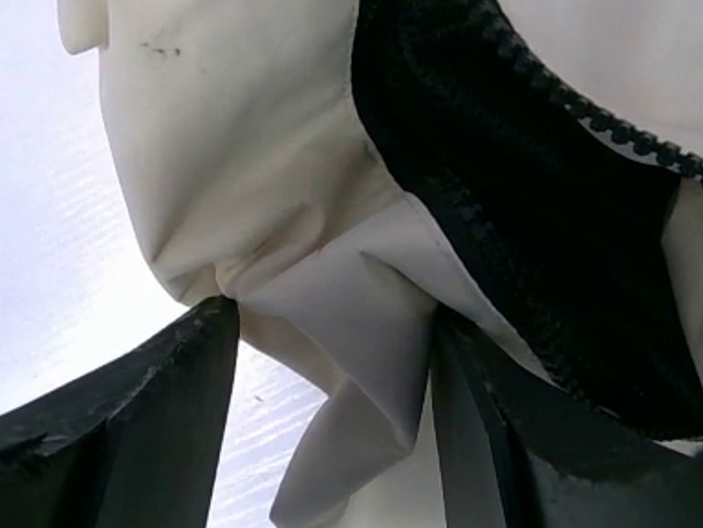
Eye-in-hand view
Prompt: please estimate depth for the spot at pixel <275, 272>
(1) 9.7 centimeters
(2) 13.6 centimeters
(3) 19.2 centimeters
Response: 2

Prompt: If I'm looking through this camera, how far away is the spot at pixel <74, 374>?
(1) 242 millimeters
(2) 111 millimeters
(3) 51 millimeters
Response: 1

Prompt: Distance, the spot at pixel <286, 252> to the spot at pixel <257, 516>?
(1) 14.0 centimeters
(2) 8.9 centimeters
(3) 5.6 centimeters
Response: 1

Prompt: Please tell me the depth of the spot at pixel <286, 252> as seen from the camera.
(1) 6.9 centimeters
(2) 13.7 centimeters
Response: 2

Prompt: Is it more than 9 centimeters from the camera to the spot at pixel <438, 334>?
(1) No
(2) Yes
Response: 2

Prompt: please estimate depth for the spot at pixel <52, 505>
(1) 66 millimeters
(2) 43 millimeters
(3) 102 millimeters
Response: 1

